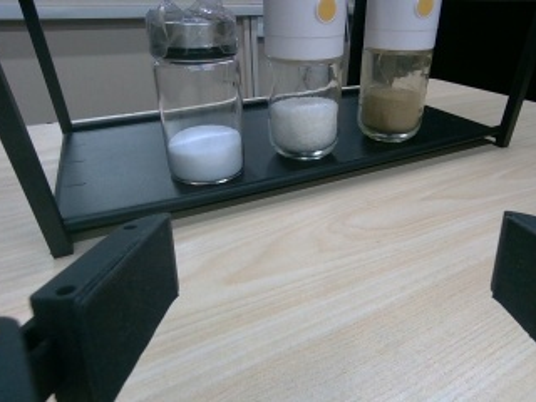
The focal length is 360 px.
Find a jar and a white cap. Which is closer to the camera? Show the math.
Jar: pixel (402, 20), depth ≈ 27.9 cm
White cap: pixel (304, 22), depth ≈ 24.0 cm
Compare the depths: 24.0 < 27.9
Answer: white cap
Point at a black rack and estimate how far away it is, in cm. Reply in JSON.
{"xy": [116, 188], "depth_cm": 25.9}
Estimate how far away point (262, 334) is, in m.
0.161
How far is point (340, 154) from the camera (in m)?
0.317
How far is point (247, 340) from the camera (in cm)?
15.8
